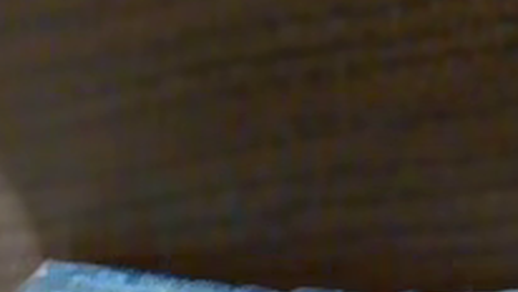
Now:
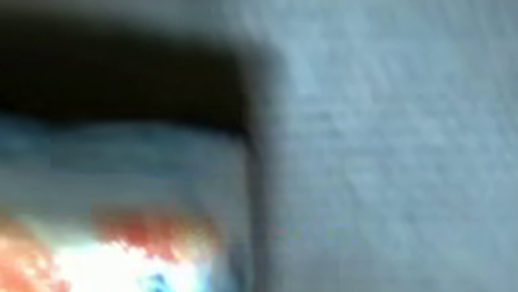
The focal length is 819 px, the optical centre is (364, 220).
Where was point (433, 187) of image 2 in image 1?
out of view
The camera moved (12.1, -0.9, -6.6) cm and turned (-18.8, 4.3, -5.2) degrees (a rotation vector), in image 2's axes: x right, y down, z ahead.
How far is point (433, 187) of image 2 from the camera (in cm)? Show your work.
In image 1: out of view, so can't triangulate
Depth by eye ≈ 14.2 cm
